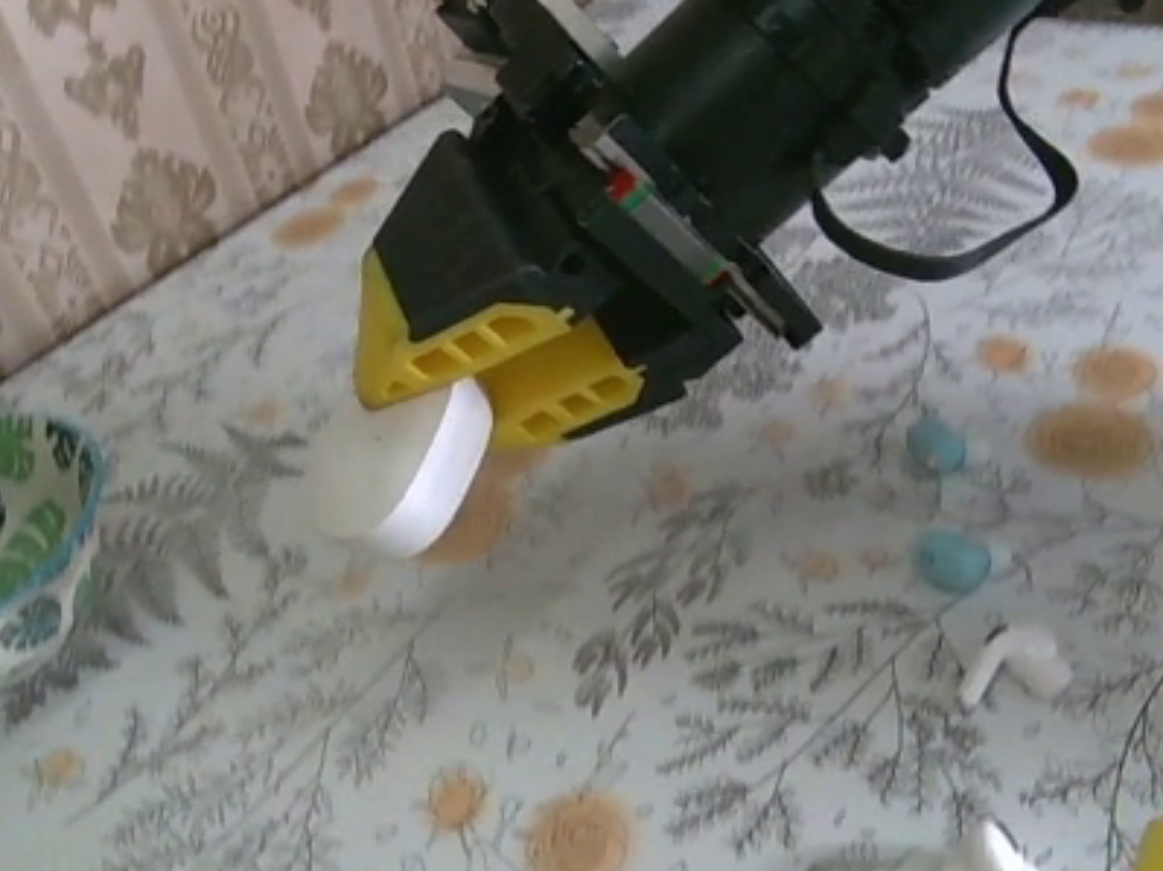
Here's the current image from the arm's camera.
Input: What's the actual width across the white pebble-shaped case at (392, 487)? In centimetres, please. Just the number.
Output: 5
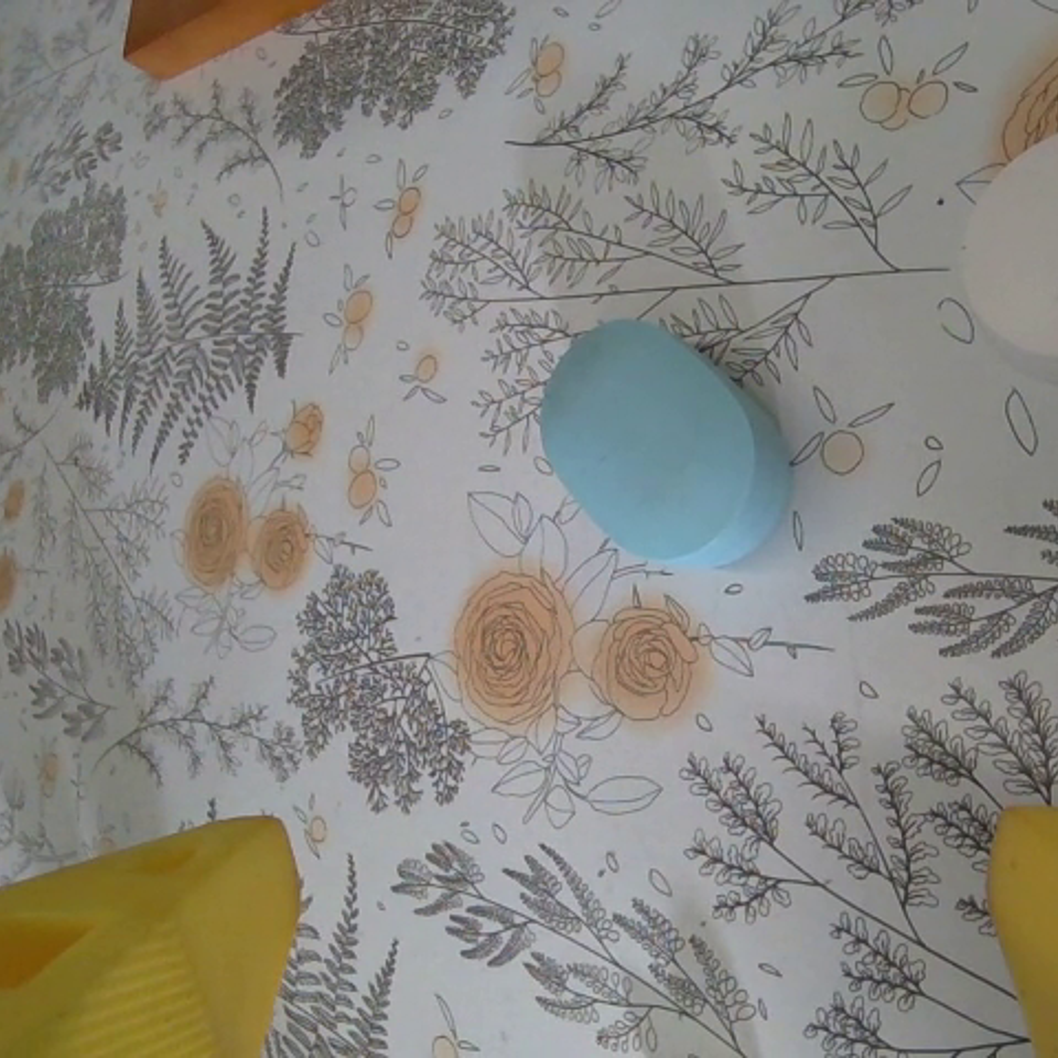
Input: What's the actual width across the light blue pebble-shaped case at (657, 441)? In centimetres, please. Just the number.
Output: 4
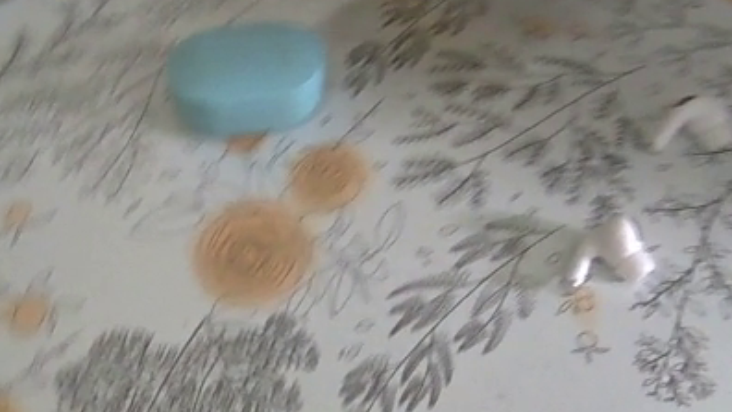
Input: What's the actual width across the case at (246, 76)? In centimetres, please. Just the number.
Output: 4
